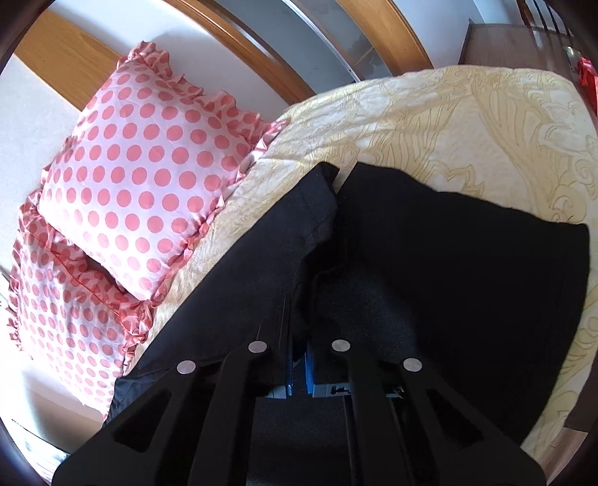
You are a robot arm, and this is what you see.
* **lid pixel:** Lid not visible
* **the surface at x=365, y=129 camera range:** 19 cm
* **can see the bed:** True
